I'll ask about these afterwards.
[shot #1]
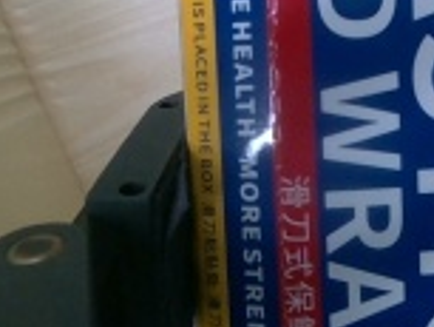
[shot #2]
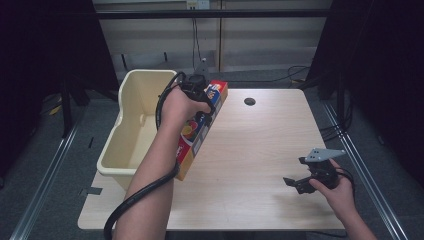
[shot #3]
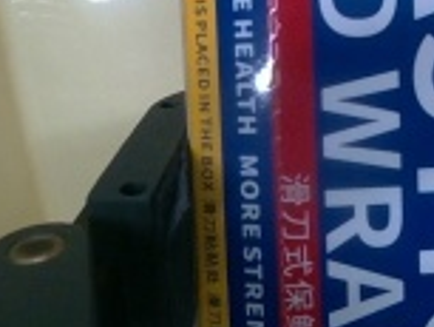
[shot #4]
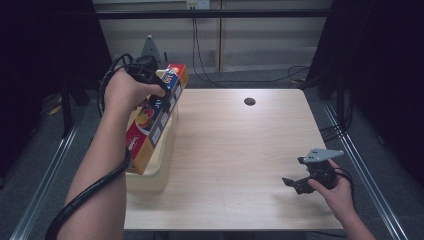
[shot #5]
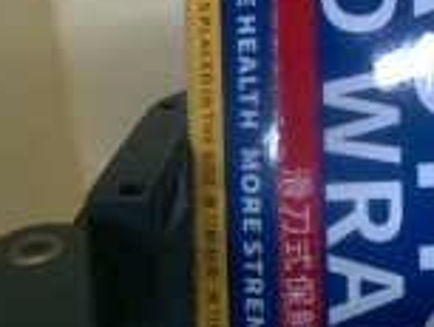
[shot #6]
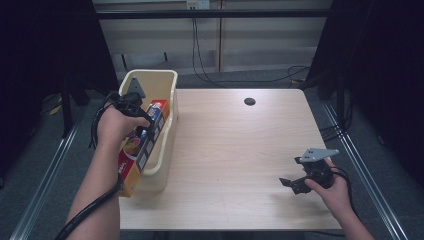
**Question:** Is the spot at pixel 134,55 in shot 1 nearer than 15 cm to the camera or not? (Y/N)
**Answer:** N

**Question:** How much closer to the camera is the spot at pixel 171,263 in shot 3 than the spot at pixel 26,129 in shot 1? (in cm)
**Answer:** 18.9 cm

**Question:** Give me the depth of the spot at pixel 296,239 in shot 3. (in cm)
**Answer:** 8.3 cm

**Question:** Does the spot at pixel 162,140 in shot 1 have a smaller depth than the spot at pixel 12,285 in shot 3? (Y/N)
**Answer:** N

